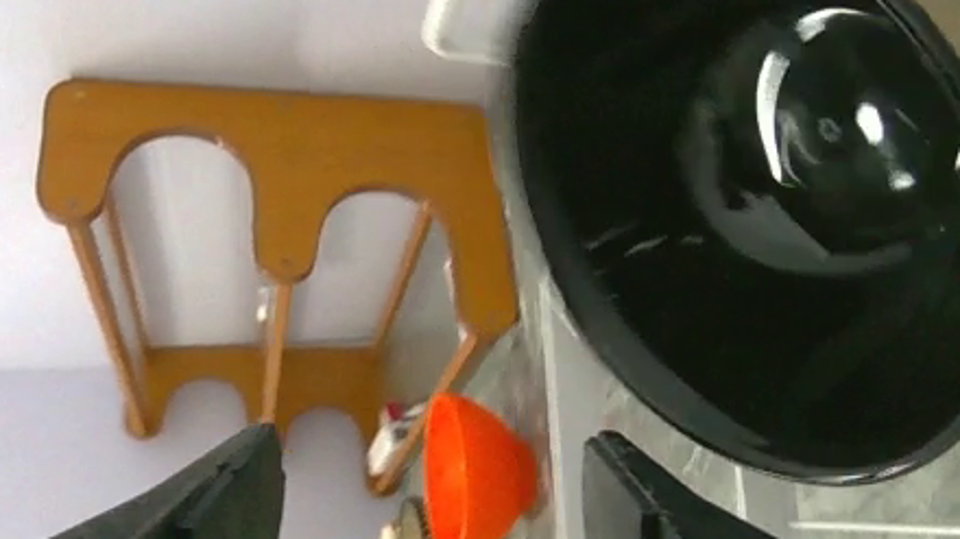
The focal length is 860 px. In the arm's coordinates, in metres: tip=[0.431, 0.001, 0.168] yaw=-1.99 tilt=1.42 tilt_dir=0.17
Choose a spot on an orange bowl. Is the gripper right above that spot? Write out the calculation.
Orange bowl: at (481, 470)
Going straight down, the gripper lands at: (825, 434)
Error right in the image ≈ -0.355 m
Error up in the image ≈ -0.030 m
Image right, in the arm's axes = (cos(yaw), sin(yaw)) = (cos(-1.99), sin(-1.99)) = (-0.407, -0.913)
Image up, in the arm's axes = (-sin(yaw), cos(yaw)) = (0.913, -0.407)
Move = error right · image right + error up · image up = -0.355 · (-0.407, -0.913) + (-0.030) · (0.913, -0.407) = (0.117, 0.336) m
Goal = tip + move = (0.431, 0.001) + (0.117, 0.336) = (0.548, 0.337) m
Distance to move = √(0.117² + 0.336²) = 0.356 m
Lined up (within 0.02 m)? 0.356 ≥ 0.02, so no
